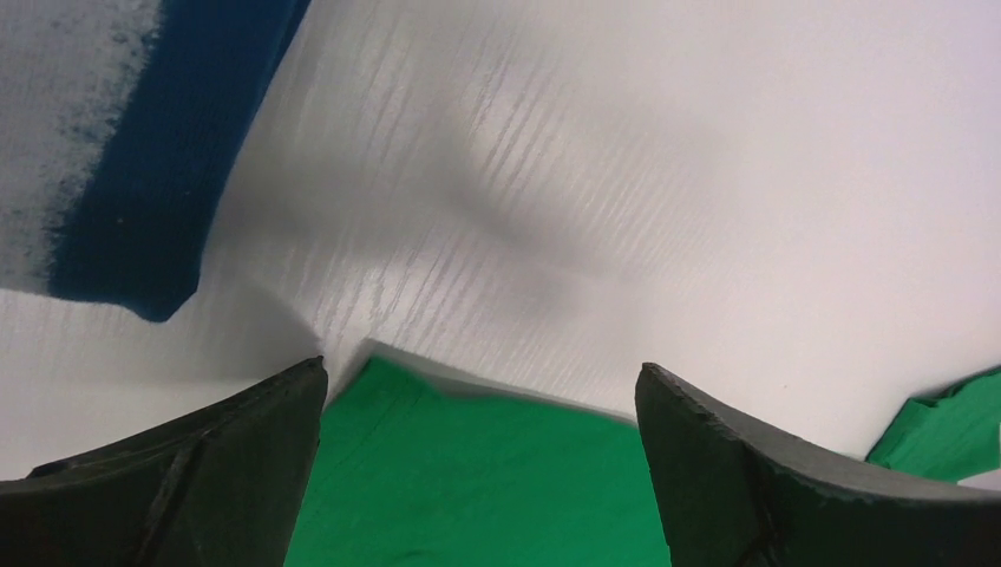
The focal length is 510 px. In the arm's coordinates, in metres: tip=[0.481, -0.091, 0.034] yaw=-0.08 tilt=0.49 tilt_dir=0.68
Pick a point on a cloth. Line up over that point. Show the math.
Cloth: pixel (460, 481)
Spot straight below the gripper: (463, 339)
Offset right in the image: about -0.003 m
Offset up in the image: about -0.068 m
Image right, in the arm's axes = (cos(yaw), sin(yaw)) = (cos(-0.08), sin(-0.08)) = (0.997, -0.080)
Image up, in the arm's axes = (-sin(yaw), cos(yaw)) = (0.080, 0.997)
Move = offset right * image right + offset up * image up = -0.003 * (0.997, -0.080) + (-0.068) * (0.080, 0.997) = (-0.008, -0.068) m
Target = tip + move = (0.481, -0.091) + (-0.008, -0.068) = (0.473, -0.159) m
Distance to move = sqrt((-0.008)^2 + (-0.068)^2) = 0.068 m
Lined up before moving (within 0.02 m)? 0.068 >= 0.02, so no
